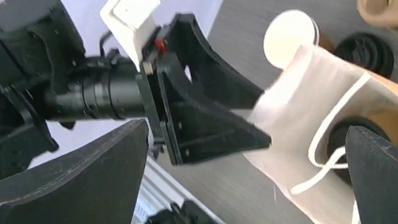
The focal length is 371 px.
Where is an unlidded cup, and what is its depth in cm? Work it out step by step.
Position in the image: (286, 38)
Edges: (265, 54), (312, 19)
Span in pixels = √((312 − 265)² + (54 − 19)²) = 59 px
Physical span ≈ 8.8 cm
Depth = focal length × physical span / span in pixels = 371 × 8.8 / 59 = 55.3 cm
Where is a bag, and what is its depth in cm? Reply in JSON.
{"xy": [299, 111], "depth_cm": 36.9}
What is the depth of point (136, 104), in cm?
31.0
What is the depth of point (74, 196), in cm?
8.9
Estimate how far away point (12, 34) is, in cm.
26.9
